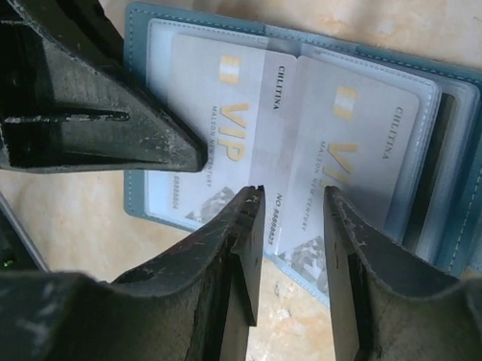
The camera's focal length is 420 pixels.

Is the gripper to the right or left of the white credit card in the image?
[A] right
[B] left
[B]

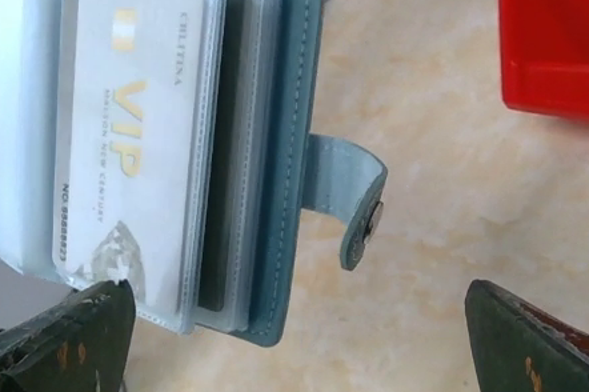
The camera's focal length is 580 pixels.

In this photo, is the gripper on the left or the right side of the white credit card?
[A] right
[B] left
[A]

